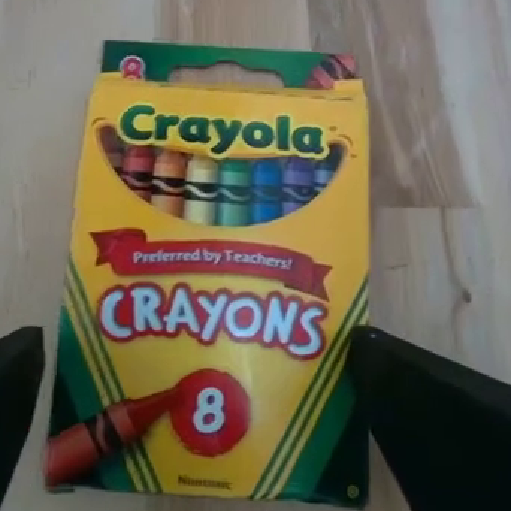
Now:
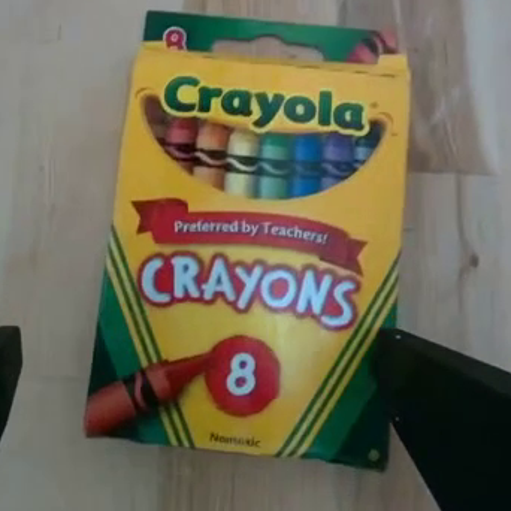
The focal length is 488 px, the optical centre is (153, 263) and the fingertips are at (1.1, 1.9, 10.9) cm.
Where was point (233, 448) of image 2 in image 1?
[203, 492]
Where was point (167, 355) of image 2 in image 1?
[130, 393]
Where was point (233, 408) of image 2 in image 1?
[201, 448]
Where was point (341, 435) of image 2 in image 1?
[317, 472]
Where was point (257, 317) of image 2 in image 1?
[223, 349]
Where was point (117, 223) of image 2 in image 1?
[74, 256]
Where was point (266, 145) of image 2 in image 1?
[225, 171]
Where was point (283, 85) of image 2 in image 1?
[240, 111]
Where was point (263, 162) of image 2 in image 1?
[223, 188]
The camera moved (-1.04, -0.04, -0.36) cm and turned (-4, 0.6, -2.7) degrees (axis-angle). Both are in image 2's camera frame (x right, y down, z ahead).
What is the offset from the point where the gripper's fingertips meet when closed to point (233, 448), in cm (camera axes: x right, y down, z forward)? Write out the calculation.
In image 1: (203, 492)
Lens distortion: small
Without the rotation = (203, 492) rotated by (4, -0.6, 2.7) degrees = (187, 453)
Disparity in x = 187 - 233 = -46 px
Pixels from centre = 187 - 153 = 34 px
Depth = (focal length * move right - pixels from centre * move ahead) / disparity = (488 * (-1.04) - 34 * (-0.36)) / (-46) = (-507.52 - (-12.24)) / (-46) = -495.28 / (-46) = 10.8 cm
Right of the camera = (x - centre x) * depth / focal length = (233 - 153) * 10.8 / 488 = 1.8 cm
Down from the camera = (y - centre y) * depth / focal length = (448 - 263) * 10.8 / 488 = 4.1 cm
From the fingertips = (right, down, depth) - fingertips = (1.8, 4.1, 10.8) - (1.1, 1.9, 10.9) = (0.7, 2.2, -0.1) cm
Between the fingers? no
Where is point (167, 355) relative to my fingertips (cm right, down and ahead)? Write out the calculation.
In image 1: (130, 393)
Lens distortion: small
Without the rotation = (130, 393) rotated by (4, -0.6, 2.7) degrees = (120, 356)
Disparity in x = 120 - 167 = -47 px
Pixels from centre = 120 - 153 = -33 px
Depth = (focal length * move right - pixels from centre * move ahead) / disparity = (488 * (-1.04) - (-33) * (-0.36)) / (-47) = (-507.52 - 11.88) / (-47) = -519.4 / (-47) = 11.1 cm
Right of the camera = (x - centre x) * depth / focal length = (167 - 153) * 11.1 / 488 = 0.3 cm
Down from the camera = (y - centre y) * depth / focal length = (355 - 263) * 11.1 / 488 = 2.1 cm
From the fingertips = (right, down, depth) - fingertips = (0.3, 2.1, 11.1) - (1.1, 1.9, 10.9) = (-0.8, 0.2, 0.2) cm
Between the fingers? yes
